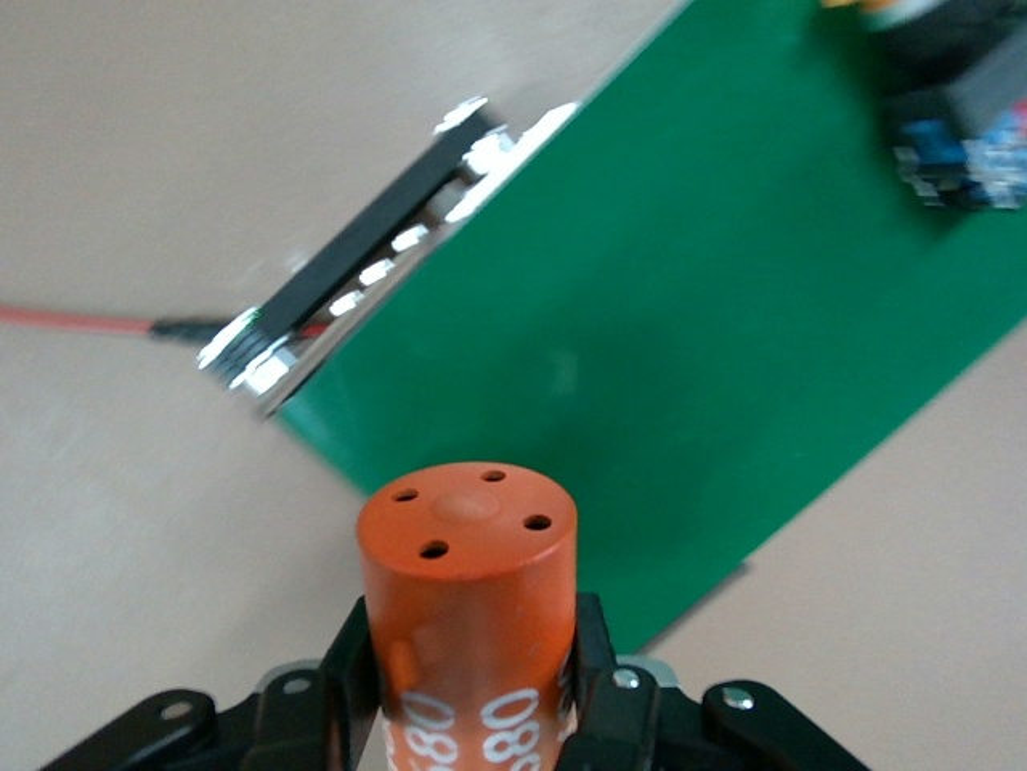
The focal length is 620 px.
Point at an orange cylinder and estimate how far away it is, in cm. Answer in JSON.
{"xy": [469, 545], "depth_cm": 11.9}
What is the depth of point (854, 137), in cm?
18.3
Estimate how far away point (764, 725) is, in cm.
10.0
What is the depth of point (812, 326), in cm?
19.6
